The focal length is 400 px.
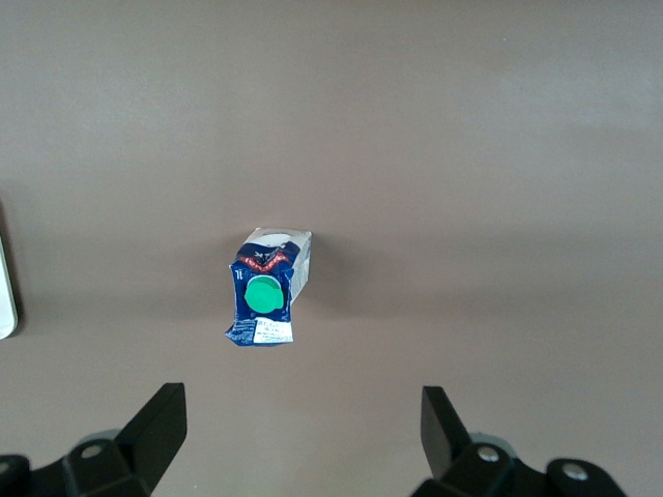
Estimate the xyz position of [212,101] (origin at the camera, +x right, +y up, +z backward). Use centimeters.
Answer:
(-15.1, 18.6, -49.9)

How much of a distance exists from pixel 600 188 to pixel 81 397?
2.613 ft

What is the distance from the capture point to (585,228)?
0.539 metres

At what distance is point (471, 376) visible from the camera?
1.942ft

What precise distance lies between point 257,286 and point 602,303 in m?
0.498

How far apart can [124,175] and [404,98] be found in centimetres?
37.3

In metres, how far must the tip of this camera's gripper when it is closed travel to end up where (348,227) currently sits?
0.386

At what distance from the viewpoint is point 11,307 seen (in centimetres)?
55.3

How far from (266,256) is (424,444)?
0.297 meters

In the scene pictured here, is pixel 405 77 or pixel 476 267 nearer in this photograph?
pixel 405 77

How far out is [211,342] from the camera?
1.894 feet

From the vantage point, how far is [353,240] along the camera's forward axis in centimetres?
54.2

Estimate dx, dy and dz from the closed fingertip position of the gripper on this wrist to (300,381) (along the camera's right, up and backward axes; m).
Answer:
(-0.038, -0.135, -0.429)

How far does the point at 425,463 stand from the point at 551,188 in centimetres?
45.3

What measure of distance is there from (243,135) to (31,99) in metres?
0.268

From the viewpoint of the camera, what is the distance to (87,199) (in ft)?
1.732

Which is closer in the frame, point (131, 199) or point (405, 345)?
point (131, 199)

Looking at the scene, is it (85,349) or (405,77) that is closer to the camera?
(405,77)

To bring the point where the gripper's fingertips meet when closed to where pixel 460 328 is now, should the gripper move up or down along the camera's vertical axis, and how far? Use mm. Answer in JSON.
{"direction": "down", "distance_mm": 53}

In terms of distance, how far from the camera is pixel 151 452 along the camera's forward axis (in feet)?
0.398

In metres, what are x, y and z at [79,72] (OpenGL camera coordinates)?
(-0.315, 0.219, -0.491)

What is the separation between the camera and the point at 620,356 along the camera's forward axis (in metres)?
0.585

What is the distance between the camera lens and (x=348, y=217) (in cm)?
53.5

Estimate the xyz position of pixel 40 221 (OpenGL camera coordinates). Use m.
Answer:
(-0.395, 0.039, -0.535)

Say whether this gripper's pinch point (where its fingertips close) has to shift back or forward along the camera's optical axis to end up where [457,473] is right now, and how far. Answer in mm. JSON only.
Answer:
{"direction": "back", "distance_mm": 66}
